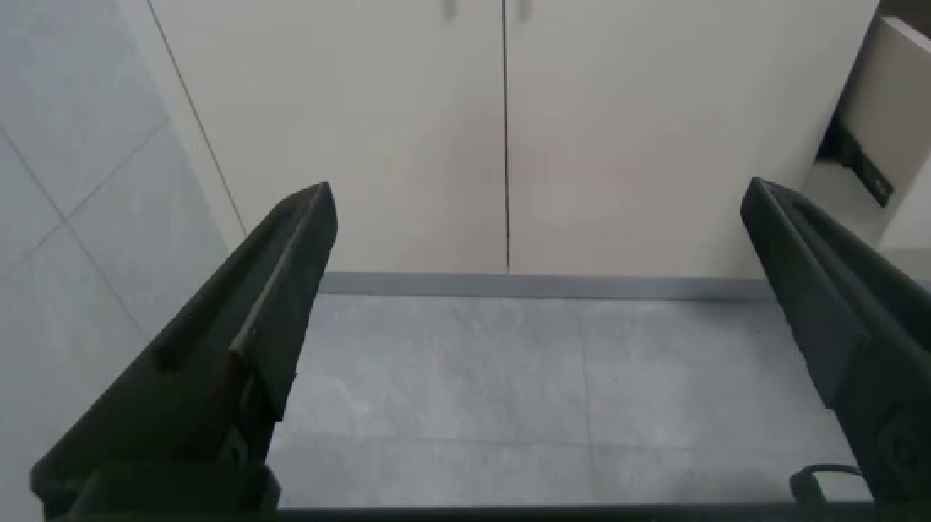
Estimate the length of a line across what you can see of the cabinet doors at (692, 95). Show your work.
Actual span ≈ 40.7 cm
Edges: (507, 95), (838, 95)
Apparent span = 838 - 507 = 331 px
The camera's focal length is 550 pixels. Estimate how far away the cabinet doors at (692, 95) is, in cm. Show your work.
Distance from the camera = focal length * actual span / apparent span = 550 * 40.7 / 331 = 67.6 cm
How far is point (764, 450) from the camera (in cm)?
78.9
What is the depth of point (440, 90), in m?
0.690
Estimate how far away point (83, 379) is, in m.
0.590
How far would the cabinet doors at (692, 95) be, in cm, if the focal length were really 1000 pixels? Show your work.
Distance from the camera = focal length * actual span / apparent span = 1000 * 40.7 / 331 = 123.0 cm
